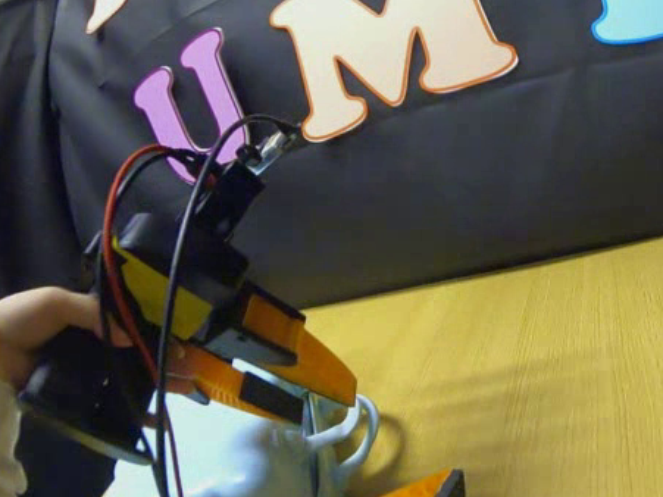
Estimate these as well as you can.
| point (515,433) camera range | 41 centimetres |
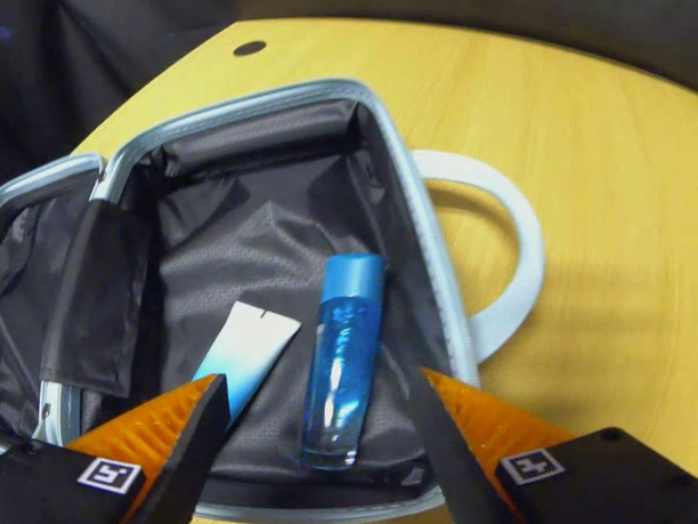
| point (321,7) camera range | 46 centimetres |
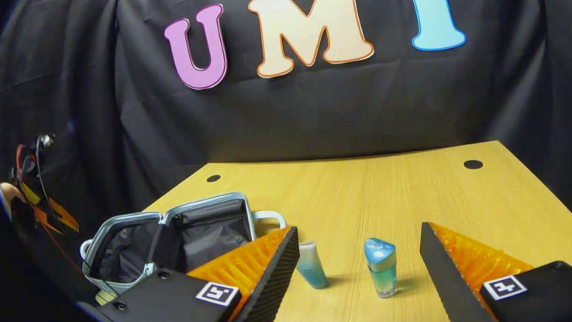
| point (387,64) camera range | 62 centimetres |
